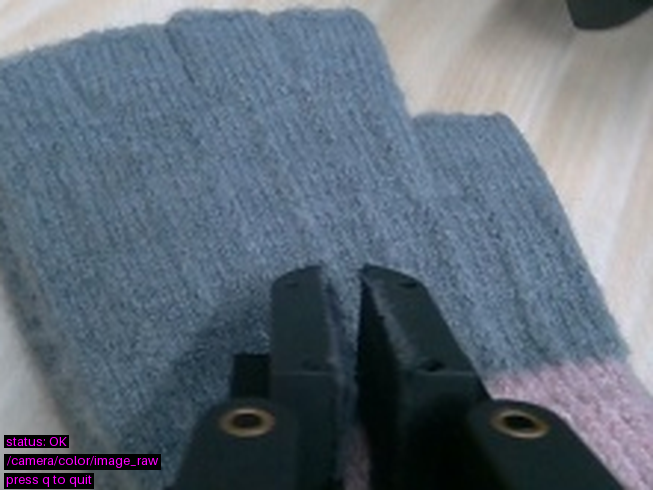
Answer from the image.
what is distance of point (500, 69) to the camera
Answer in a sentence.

It's 7.4 inches away.

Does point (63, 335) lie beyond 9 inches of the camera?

No

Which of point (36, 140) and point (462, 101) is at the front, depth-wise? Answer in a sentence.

Point (36, 140) sits closer.

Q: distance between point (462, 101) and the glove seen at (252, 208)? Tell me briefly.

About 3.1 inches.

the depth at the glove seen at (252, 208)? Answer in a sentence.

It's about 5.0 inches away.

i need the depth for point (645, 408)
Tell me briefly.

Roughly 5.2 inches.

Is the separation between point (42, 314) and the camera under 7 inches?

Yes

